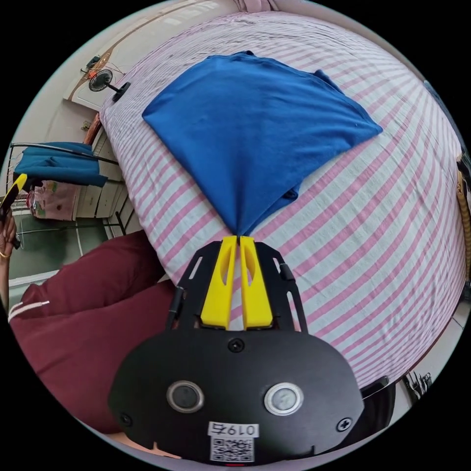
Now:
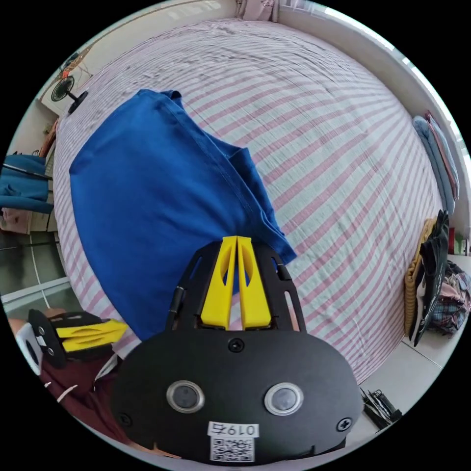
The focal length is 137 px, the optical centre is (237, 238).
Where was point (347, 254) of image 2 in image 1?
[409, 142]
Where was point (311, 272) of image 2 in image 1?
[392, 146]
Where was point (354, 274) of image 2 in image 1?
[421, 161]
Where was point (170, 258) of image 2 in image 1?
[284, 122]
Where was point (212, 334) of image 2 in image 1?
on the gripper
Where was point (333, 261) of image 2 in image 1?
[403, 143]
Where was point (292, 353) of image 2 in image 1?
on the gripper
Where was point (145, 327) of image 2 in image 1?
[244, 208]
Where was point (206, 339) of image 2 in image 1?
on the gripper
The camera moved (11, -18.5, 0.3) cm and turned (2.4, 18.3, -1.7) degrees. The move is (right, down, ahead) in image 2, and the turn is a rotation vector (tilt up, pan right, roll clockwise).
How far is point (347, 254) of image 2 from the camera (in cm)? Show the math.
Same point in image 1: (409, 142)
Lens distortion: too large to triangulate
Depth ≈ 17.1 cm
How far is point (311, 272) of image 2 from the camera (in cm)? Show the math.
Same point in image 1: (392, 146)
Lens distortion: too large to triangulate
Depth ≈ 17.4 cm
